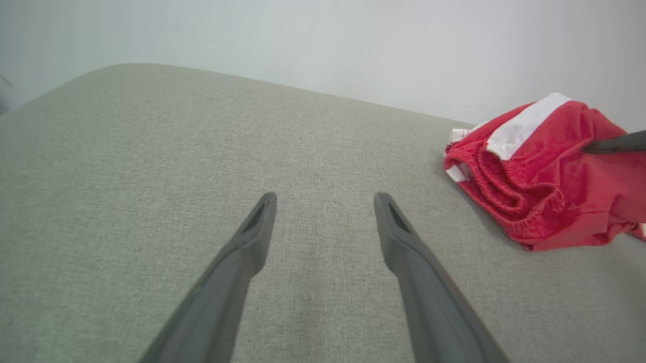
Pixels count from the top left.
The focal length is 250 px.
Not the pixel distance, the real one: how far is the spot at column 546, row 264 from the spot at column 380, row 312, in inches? 6.9
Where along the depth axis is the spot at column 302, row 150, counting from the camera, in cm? 25.2
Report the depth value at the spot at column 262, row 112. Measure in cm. 30.3
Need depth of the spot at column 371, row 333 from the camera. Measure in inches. 5.9
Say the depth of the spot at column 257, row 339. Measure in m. 0.137
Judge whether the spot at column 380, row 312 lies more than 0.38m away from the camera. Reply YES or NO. NO
